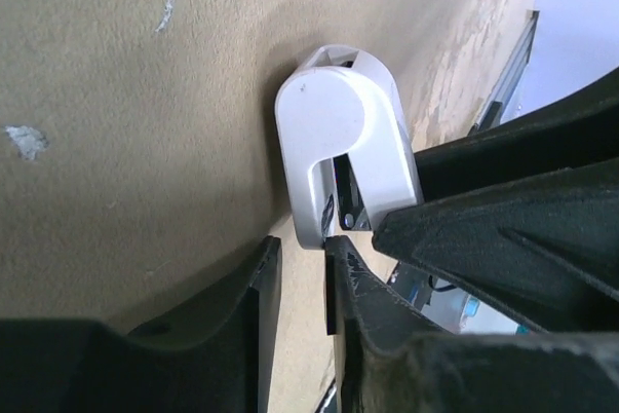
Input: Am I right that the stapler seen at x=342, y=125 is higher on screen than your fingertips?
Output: yes
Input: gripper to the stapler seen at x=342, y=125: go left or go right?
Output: right
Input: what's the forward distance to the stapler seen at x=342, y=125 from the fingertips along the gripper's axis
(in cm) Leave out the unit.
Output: 0.8
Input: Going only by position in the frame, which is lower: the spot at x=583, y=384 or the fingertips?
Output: the spot at x=583, y=384
